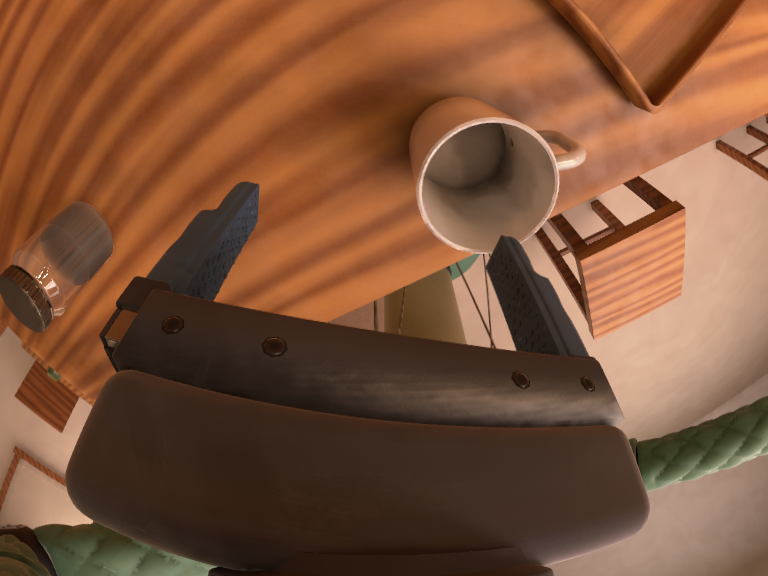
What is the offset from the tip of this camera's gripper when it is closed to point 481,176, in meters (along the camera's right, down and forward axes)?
(0.087, -0.070, 0.129)

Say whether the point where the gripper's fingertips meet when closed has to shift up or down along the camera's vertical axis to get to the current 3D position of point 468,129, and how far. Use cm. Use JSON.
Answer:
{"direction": "up", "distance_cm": 10.2}

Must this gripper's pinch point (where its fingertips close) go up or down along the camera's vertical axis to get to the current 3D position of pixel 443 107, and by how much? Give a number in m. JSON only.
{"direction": "up", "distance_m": 0.100}

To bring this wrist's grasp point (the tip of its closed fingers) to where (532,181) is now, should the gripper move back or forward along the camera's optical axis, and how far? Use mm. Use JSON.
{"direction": "forward", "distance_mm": 67}

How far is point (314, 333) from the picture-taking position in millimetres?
64

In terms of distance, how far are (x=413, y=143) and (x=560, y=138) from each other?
0.11 meters

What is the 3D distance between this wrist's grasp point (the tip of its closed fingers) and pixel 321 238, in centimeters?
18.8

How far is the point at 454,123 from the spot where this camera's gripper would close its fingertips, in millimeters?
79

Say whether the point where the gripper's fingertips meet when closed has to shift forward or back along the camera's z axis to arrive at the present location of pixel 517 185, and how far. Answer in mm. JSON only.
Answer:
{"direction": "forward", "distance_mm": 89}

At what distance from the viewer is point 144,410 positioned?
4.1cm

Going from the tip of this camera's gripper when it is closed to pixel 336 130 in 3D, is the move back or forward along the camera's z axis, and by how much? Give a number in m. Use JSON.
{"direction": "forward", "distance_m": 0.110}

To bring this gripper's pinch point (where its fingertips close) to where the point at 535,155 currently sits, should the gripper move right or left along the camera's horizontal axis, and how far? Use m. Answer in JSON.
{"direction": "right", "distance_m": 0.103}

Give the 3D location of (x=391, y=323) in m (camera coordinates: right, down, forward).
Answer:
(0.024, 0.114, 1.094)

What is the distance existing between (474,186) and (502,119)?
0.409 ft

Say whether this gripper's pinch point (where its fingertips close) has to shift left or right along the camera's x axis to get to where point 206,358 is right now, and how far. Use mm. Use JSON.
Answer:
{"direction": "left", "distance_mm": 29}

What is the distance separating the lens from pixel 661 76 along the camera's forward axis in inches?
7.68

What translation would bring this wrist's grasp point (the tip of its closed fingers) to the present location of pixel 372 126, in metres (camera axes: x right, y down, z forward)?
(-0.008, -0.104, 0.108)

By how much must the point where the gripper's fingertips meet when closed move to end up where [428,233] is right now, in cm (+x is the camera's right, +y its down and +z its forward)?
(4.4, -2.5, 17.4)

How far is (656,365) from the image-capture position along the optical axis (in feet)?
7.81
